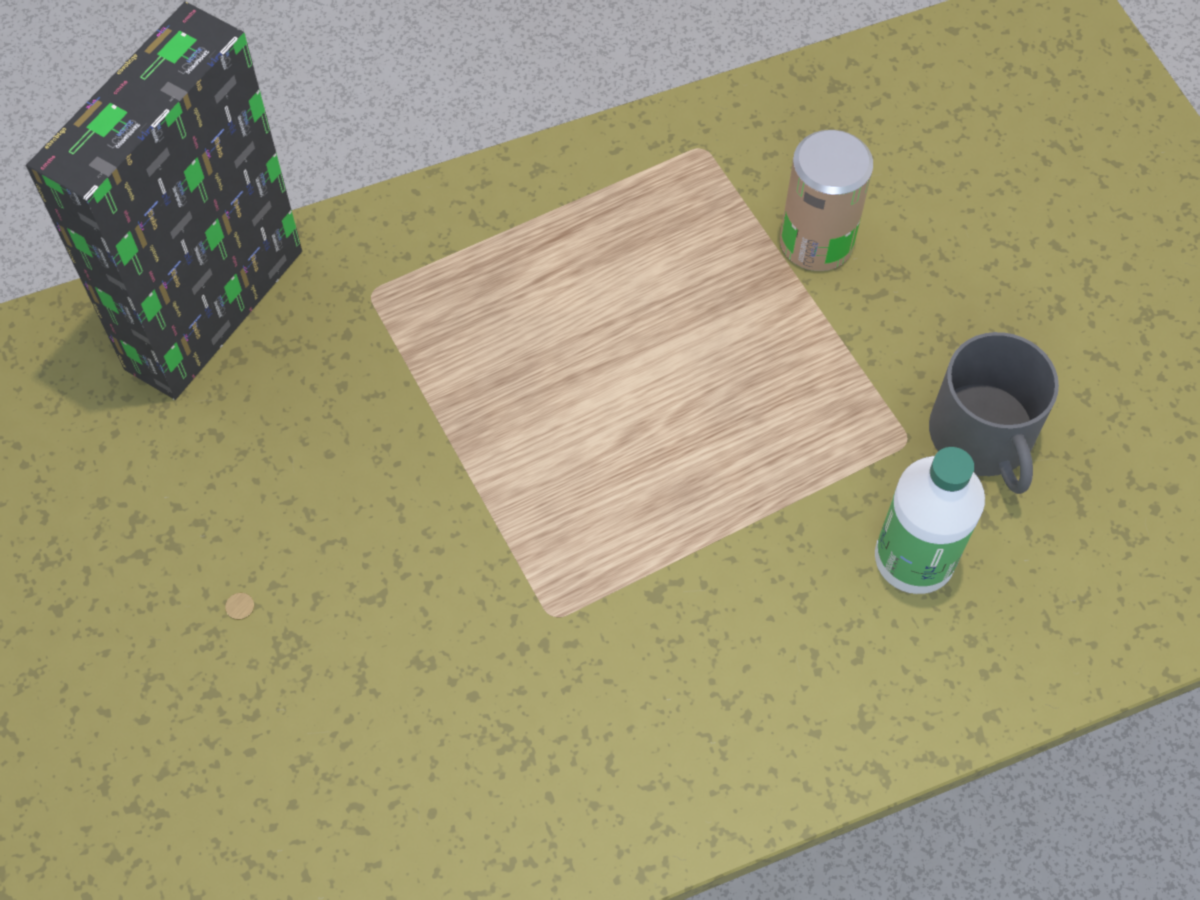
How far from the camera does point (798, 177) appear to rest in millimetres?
1407

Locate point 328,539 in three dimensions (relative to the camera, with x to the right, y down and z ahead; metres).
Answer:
(-0.220, 0.073, 1.381)

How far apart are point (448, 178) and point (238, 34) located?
12.87 inches

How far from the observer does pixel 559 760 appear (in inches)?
51.07

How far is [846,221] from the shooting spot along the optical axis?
143.8cm

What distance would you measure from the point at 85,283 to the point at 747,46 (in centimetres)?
146.7

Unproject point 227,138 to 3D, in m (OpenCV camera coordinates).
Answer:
(-0.286, -0.239, 1.306)

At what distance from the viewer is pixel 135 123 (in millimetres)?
1214

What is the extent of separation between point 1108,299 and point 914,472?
33.9 cm

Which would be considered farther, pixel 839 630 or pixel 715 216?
pixel 715 216

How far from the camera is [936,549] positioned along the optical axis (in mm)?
1285

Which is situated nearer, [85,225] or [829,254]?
[85,225]

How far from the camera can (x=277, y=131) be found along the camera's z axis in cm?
248.9

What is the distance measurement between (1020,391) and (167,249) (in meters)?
0.702

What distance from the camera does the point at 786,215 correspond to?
4.819 ft

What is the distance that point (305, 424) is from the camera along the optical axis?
143.0 cm

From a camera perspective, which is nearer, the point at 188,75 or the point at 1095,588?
the point at 188,75

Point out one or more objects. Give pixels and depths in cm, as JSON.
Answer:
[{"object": "box", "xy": [172, 198], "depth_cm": 128.0}, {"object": "coin", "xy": [239, 606], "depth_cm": 135.2}]
